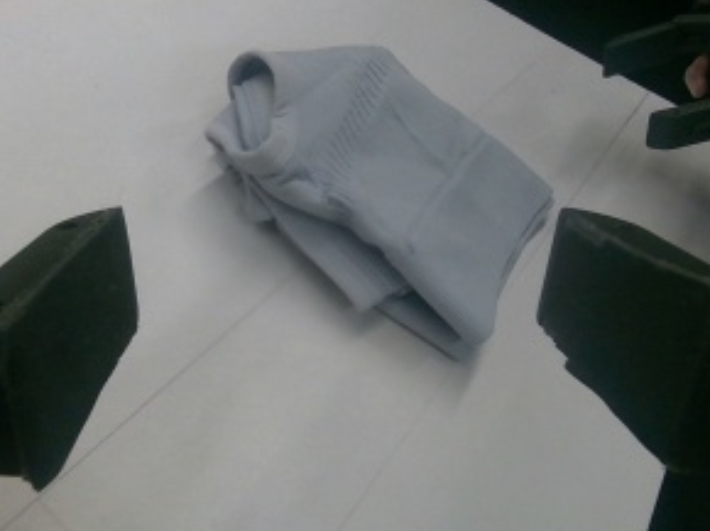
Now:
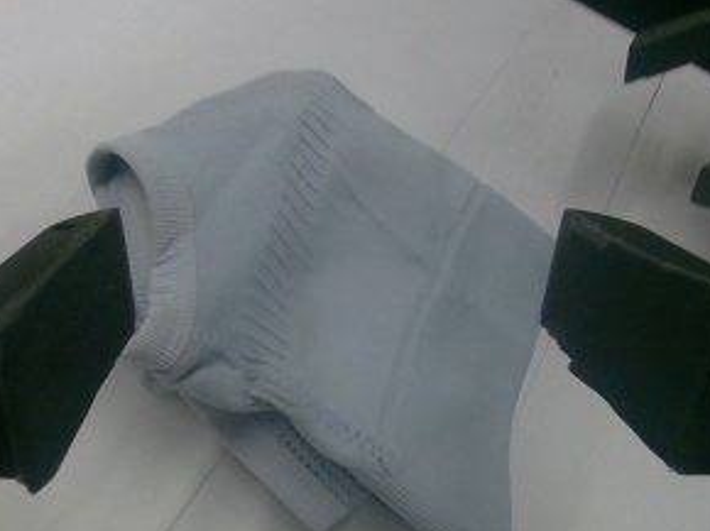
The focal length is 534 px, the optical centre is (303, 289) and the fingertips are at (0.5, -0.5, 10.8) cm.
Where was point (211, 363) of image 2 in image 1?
[302, 178]
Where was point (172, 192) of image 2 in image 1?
[288, 78]
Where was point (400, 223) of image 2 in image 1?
[428, 140]
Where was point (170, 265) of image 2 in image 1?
[283, 118]
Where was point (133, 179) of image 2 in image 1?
[264, 70]
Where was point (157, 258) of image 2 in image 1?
[276, 112]
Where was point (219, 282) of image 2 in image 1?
[311, 135]
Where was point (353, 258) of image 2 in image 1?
[394, 153]
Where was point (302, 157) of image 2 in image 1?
[366, 84]
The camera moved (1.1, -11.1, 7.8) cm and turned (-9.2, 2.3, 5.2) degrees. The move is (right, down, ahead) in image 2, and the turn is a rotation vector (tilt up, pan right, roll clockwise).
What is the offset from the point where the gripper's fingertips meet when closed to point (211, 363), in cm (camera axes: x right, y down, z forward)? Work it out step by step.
In image 1: (302, 178)
Lens distortion: small
Without the rotation = (302, 178) rotated by (9.2, -2.3, -5.2) degrees = (265, 86)
Shift in y = 86 − 363 = -277 px
Pixels from centre = 86 − 289 = -203 px
Depth = (focal length × move down − pixels from centre × move ahead) ÷ shift = (534 × (-11.1) − (-203) × 7.8) ÷ (-277) = (-5927.4 − (-1583.4)) ÷ (-277) = -4344 ÷ (-277) = 15.7 cm
Right of the camera = (x − centre x) × depth ÷ focal length = (211 − 303) × 15.7 ÷ 534 = -2.7 cm
Down from the camera = (y − centre y) × depth ÷ focal length = (363 − 289) × 15.7 ÷ 534 = 2.2 cm
From the fingertips = (right, down, depth) − fingertips = (-2.7, 2.2, 15.7) − (0.5, -0.5, 10.8) = (-3.2, 2.7, 4.9) cm
Between the fingers? no
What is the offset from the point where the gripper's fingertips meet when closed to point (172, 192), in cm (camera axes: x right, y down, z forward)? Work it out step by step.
In image 1: (288, 78)
Lens distortion: small
Without the rotation = (288, 78) rotated by (9.2, -2.3, -5.2) degrees = (240, -26)
Shift in y = -26 − 192 = -218 px
Pixels from centre = -26 − 289 = -315 px
Depth = (focal length × move down − pixels from centre × move ahead) ÷ shift = (534 × (-11.1) − (-315) × 7.8) ÷ (-218) = (-5927.4 − (-2457)) ÷ (-218) = -3470.4 ÷ (-218) = 15.9 cm
Right of the camera = (x − centre x) × depth ÷ focal length = (172 − 303) × 15.9 ÷ 534 = -3.9 cm
Down from the camera = (y − centre y) × depth ÷ focal length = (192 − 289) × 15.9 ÷ 534 = -2.9 cm
From the fingertips = (right, down, depth) − fingertips = (-3.9, -2.9, 15.9) − (0.5, -0.5, 10.8) = (-4.4, -2.4, 5.1) cm
Between the fingers? no
